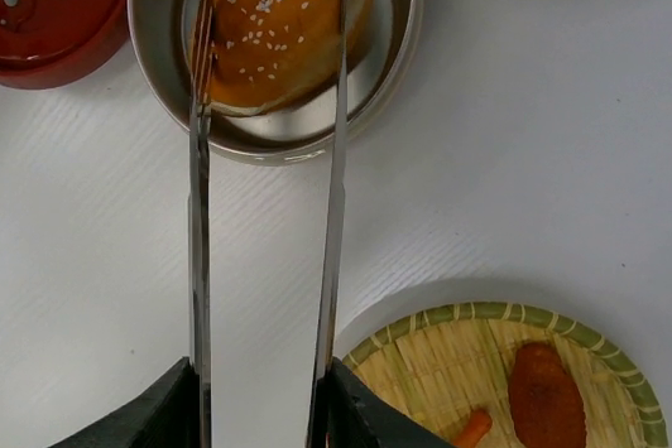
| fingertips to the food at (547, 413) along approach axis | 3.0 centimetres |
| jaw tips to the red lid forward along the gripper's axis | 15.9 centimetres |
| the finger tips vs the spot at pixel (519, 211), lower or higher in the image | lower |
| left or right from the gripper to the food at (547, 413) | right |
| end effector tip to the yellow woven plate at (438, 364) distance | 13.9 centimetres |
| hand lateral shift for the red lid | 11.2 centimetres to the left |
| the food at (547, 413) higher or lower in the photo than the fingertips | lower |
